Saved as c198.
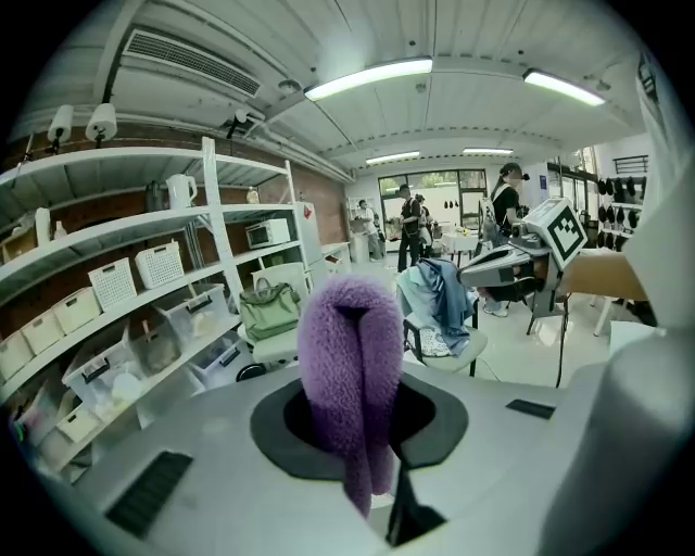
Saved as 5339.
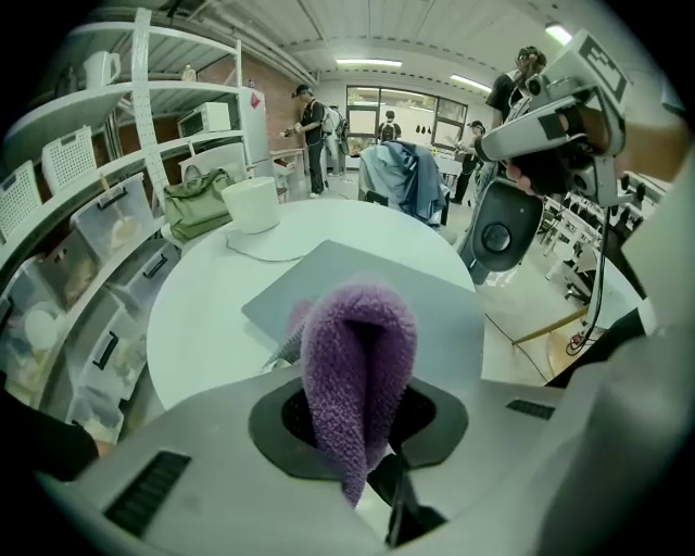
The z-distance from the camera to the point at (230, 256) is 0.24 m.
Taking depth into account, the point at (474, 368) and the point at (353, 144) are 5.90 m apart.
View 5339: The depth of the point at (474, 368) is 0.11 m.
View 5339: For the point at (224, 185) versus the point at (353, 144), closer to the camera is the point at (224, 185).
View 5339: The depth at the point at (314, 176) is 2.30 m.
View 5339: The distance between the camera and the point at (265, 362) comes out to 0.12 m.
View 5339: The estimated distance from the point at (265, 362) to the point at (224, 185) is 1.18 m.
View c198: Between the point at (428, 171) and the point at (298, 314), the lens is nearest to the point at (298, 314).
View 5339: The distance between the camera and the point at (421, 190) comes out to 0.71 m.
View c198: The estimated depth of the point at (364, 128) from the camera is 2.43 m.
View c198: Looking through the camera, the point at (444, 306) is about 0.88 m away.
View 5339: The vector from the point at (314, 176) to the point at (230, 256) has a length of 2.60 m.
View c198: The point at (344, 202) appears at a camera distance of 5.13 m.
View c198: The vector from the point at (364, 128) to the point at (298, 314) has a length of 3.36 m.
